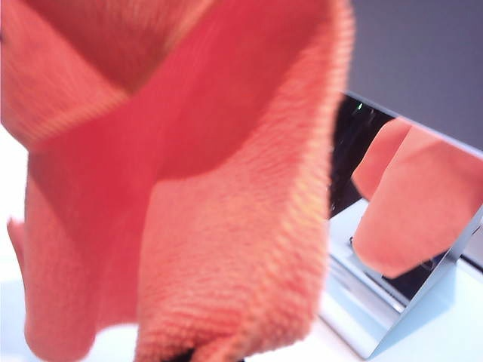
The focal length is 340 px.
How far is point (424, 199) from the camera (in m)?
0.302
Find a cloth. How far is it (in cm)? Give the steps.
Pixel: (421, 182)
Edges: (369, 266), (446, 141)
Size in the image = √((446 - 369)² + (266 - 141)²) = 147 px
True size ≈ 13.7 cm
Depth = focal length · true size / size in the image = 340 · 13.7 / 147 = 31.7 cm
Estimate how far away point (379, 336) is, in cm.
34.6
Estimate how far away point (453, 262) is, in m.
0.475
